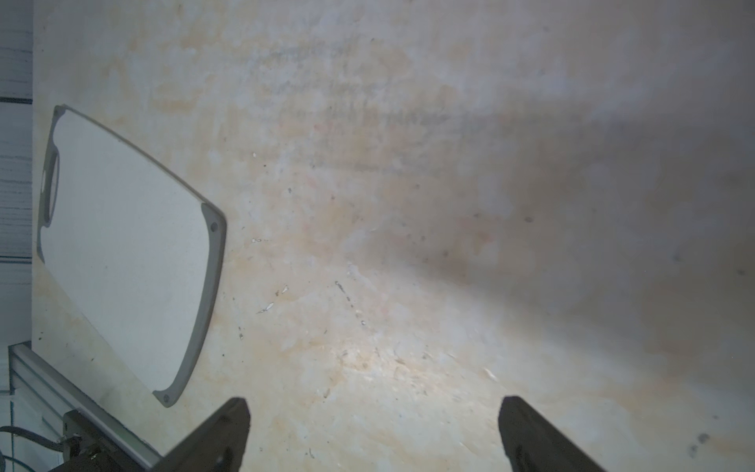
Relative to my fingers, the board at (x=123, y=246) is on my left.
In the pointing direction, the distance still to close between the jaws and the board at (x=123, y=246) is 0.185m.
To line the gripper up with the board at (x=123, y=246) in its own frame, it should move 0.268m left and 0.041m down.
